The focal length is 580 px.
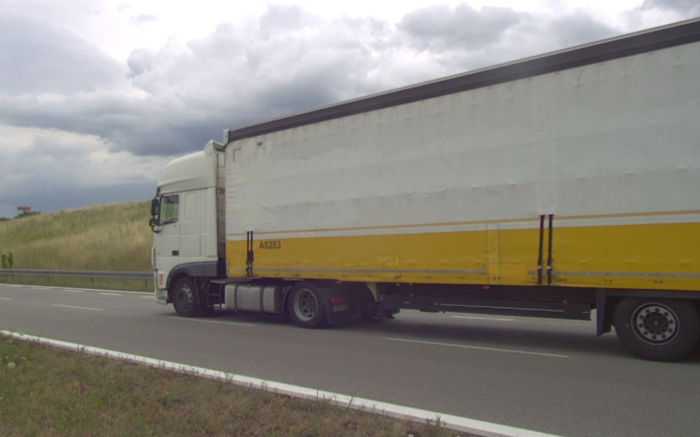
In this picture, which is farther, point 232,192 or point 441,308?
point 232,192

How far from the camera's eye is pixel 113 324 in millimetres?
11642

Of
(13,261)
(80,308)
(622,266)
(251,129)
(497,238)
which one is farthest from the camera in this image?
(13,261)

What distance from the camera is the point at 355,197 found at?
10.3 metres

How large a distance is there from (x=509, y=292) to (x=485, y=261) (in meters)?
0.75

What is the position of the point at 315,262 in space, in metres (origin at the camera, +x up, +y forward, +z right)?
(-0.81, 10.86, -0.66)

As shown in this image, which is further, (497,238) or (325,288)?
(325,288)

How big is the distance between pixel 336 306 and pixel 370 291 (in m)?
0.88

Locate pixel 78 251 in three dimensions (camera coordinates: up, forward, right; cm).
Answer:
(-214, 3815, -1858)

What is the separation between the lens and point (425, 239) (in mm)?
9498

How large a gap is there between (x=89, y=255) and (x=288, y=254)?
27.7m

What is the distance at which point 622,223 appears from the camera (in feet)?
25.8

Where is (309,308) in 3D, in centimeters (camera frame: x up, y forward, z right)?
(-167, 1109, -79)

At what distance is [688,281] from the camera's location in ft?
24.4

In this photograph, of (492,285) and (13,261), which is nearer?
(492,285)

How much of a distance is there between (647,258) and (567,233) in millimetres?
967

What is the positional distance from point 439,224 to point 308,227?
8.91ft

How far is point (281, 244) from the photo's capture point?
1139 centimetres

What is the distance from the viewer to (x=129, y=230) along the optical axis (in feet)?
142

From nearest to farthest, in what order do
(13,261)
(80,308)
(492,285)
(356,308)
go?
(492,285)
(356,308)
(80,308)
(13,261)

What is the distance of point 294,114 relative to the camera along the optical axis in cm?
1136

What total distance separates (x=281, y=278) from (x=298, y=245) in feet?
2.62

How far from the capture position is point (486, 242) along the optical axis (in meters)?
8.91
